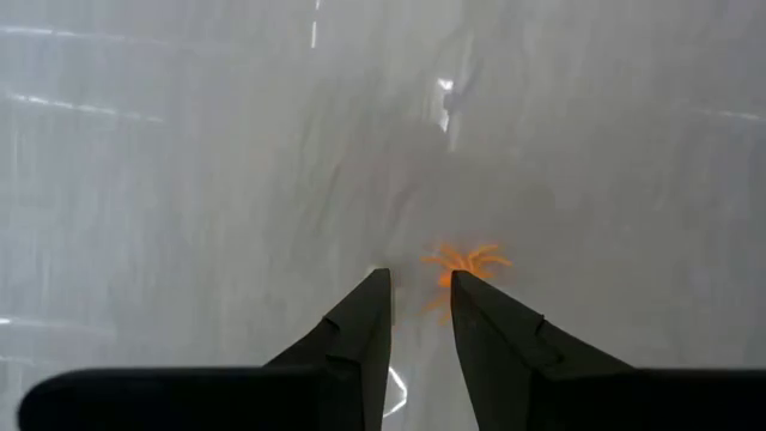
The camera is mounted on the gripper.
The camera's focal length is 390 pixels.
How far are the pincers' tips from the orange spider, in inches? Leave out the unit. 1.6
